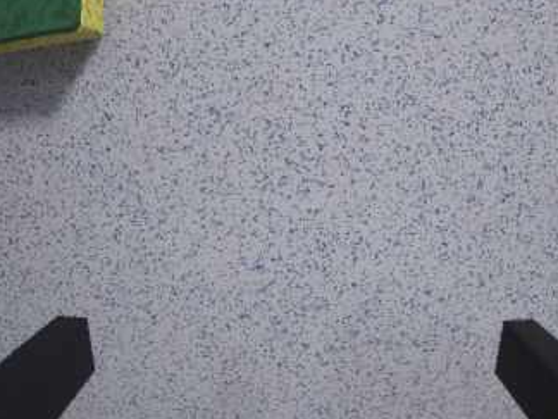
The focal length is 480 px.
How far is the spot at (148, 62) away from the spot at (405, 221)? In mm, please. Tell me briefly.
They're about 119 millimetres apart.
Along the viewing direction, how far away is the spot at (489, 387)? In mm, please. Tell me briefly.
It's 202 millimetres away.
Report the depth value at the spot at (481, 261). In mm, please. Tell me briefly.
Roughly 189 millimetres from the viewpoint.
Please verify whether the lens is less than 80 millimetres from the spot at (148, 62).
No.
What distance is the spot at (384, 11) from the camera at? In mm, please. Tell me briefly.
I'd estimate 171 millimetres.
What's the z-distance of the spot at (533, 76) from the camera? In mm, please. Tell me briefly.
The camera is 173 millimetres from the spot at (533, 76).
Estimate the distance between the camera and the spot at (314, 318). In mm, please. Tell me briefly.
I'd say 197 millimetres.
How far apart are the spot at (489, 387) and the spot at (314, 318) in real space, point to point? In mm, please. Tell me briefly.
Looks like 93 millimetres.
